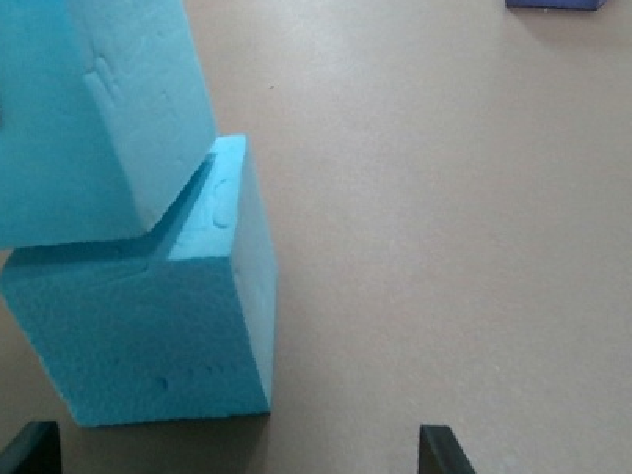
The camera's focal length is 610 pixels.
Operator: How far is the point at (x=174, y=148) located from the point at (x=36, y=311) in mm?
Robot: Looks like 54 millimetres.
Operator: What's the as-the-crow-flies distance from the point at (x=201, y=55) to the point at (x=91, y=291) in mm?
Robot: It comes to 317 millimetres.
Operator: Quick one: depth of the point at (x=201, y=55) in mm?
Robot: The depth is 429 millimetres.
